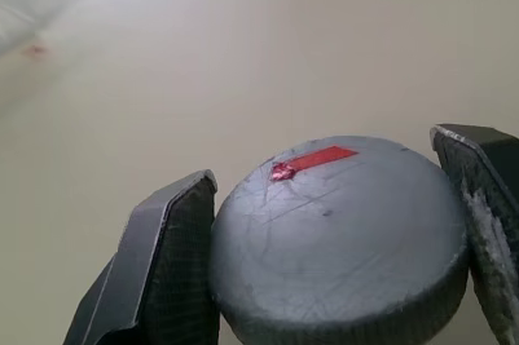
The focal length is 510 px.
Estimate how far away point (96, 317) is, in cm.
6.6
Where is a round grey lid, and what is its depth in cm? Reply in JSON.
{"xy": [338, 252], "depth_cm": 7.7}
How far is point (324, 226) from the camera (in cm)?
8.2
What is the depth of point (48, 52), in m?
0.20
